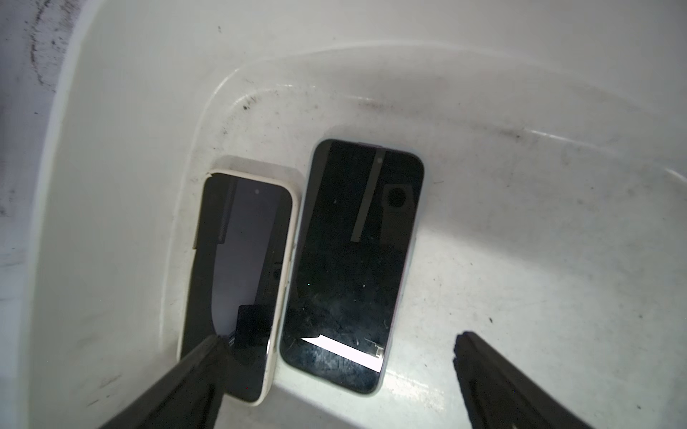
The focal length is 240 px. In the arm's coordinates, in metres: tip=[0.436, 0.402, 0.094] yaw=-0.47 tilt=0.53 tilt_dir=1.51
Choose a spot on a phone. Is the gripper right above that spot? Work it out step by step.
Phone: pixel (361, 201)
Going straight down, the gripper lands at: (363, 294)
Gap right in the picture ≈ -0.001 m
Gap up in the picture ≈ 0.057 m
Picture right, in the arm's axes = (cos(yaw), sin(yaw)) = (cos(-0.47), sin(-0.47)) = (0.892, -0.453)
Picture up, in the arm's axes = (-sin(yaw), cos(yaw)) = (0.453, 0.892)
Move = gap right × picture right + gap up × picture up = -0.001 × (0.892, -0.453) + 0.057 × (0.453, 0.892) = (0.025, 0.051) m
New position = tip + move = (0.436, 0.402) + (0.025, 0.051) = (0.461, 0.453) m
Distance to move = √(0.025² + 0.051²) = 0.057 m
Lined up (within 0.02 m)? 0.057 ≥ 0.02, so no
